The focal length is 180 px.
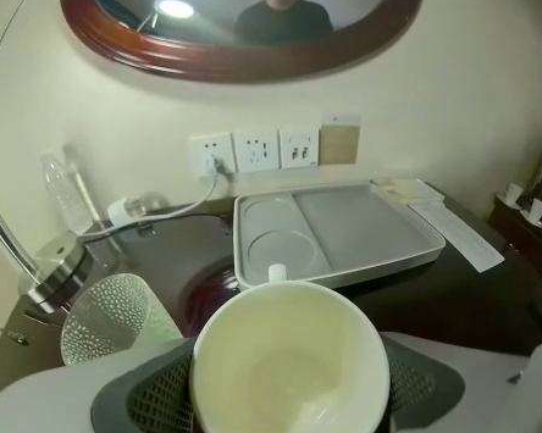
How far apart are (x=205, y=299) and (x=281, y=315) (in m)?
0.154

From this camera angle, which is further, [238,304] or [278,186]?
[278,186]

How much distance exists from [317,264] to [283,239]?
0.064 metres

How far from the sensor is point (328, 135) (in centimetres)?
40.8

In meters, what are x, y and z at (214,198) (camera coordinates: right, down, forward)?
(-0.136, -0.046, 0.441)

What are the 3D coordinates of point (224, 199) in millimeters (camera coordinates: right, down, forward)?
(-112, -42, 439)

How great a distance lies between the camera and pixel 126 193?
0.399m

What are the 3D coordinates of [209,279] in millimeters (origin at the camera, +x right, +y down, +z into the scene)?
(-82, 81, 226)

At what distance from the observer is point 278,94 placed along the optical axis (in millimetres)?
355

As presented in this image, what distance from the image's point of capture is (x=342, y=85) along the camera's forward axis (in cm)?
35.5

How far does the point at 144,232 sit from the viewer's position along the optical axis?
0.341 meters

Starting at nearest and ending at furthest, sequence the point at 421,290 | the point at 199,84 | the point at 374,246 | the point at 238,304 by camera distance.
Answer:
the point at 238,304 → the point at 421,290 → the point at 374,246 → the point at 199,84

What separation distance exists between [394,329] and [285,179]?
0.378 metres

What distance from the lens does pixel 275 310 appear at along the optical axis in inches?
3.18

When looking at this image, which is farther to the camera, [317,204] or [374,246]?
[317,204]

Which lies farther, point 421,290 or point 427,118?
point 427,118

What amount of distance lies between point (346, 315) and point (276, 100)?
0.409 metres

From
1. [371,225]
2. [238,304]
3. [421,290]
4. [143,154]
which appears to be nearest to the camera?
[238,304]

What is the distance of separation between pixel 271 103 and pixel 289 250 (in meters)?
0.309

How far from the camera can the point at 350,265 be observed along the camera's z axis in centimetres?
21.5

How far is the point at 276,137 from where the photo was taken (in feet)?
1.289

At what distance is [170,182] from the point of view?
1.340ft

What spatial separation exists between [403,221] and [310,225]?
180mm
